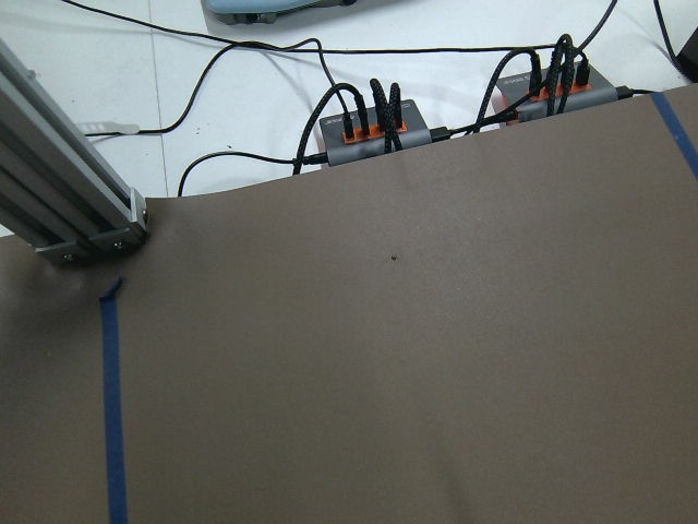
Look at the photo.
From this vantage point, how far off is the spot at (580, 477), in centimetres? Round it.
Roughly 27 cm from the viewpoint.

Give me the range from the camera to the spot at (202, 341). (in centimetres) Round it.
31 cm.

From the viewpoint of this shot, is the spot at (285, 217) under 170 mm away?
no

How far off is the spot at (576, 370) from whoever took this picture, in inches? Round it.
The depth is 12 in.

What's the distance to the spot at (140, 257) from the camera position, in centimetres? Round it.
It's roughly 33 cm from the lens.

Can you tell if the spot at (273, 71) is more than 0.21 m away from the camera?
yes

